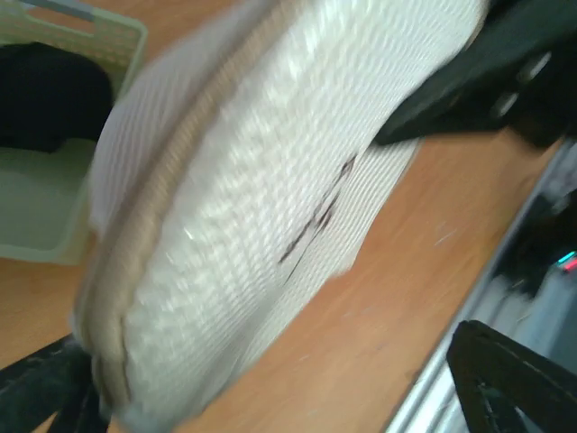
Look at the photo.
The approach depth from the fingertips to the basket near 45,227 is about 25.8 centimetres.
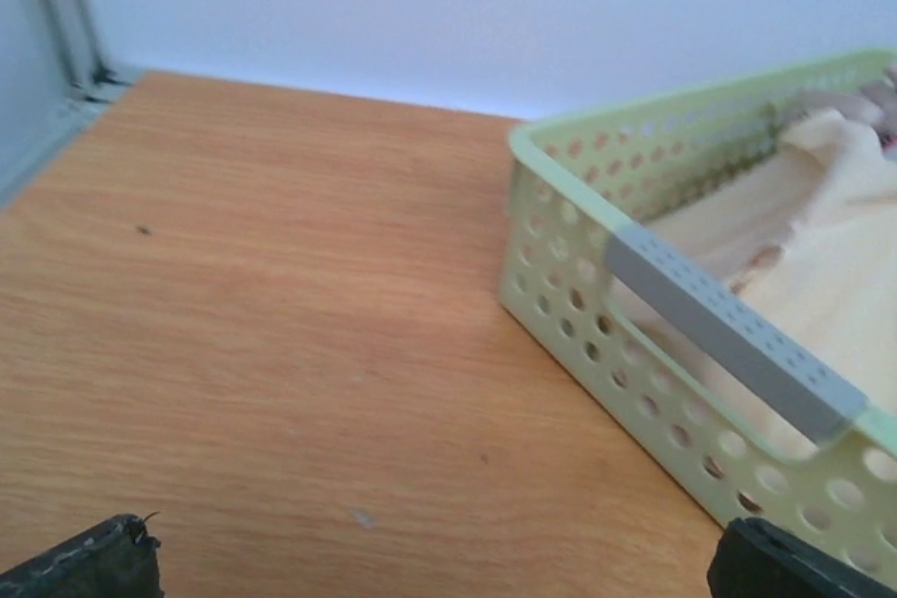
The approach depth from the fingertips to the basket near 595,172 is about 19.5 centimetres.
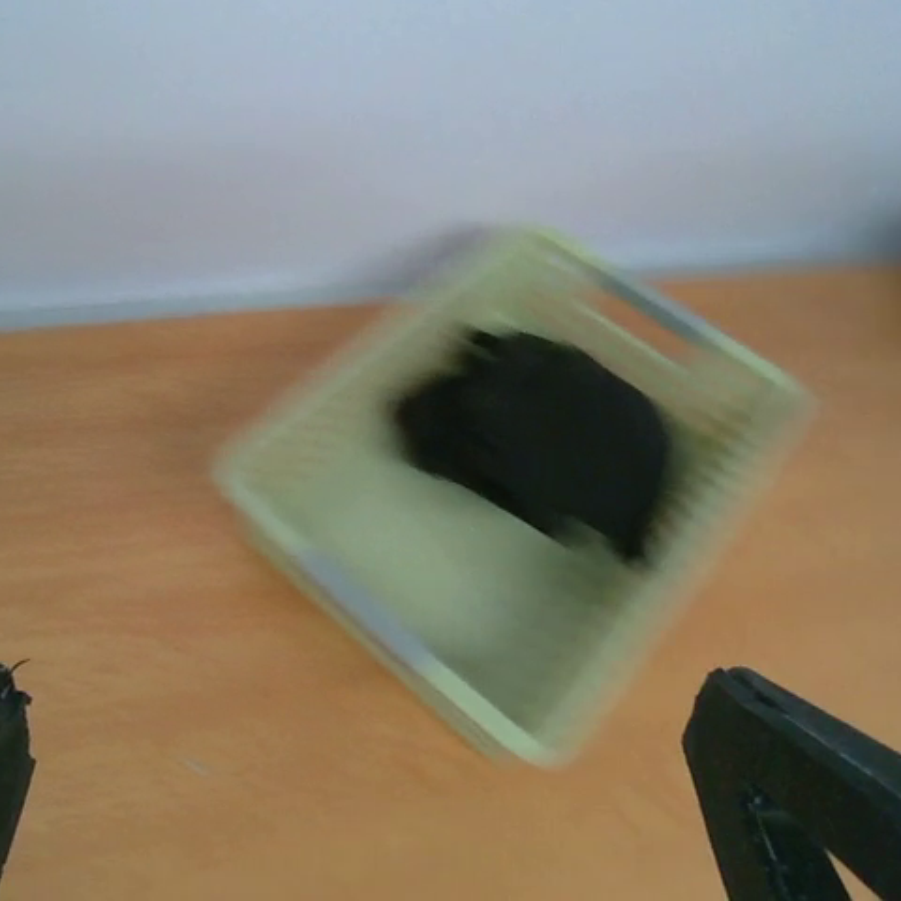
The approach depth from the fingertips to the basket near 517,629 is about 26.3 centimetres.
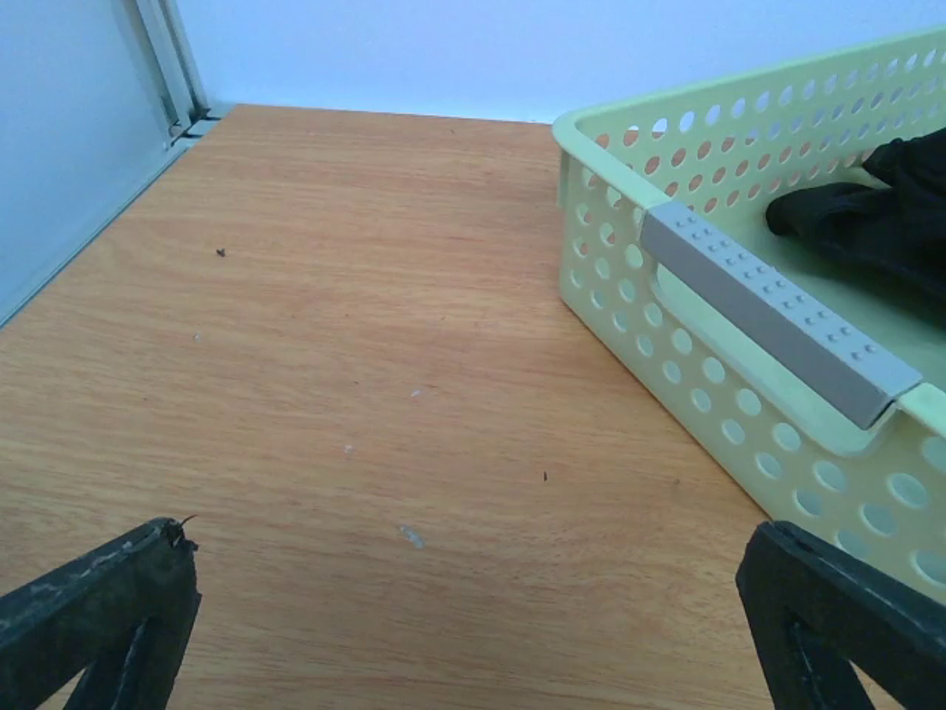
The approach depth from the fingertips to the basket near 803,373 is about 5.4 centimetres.
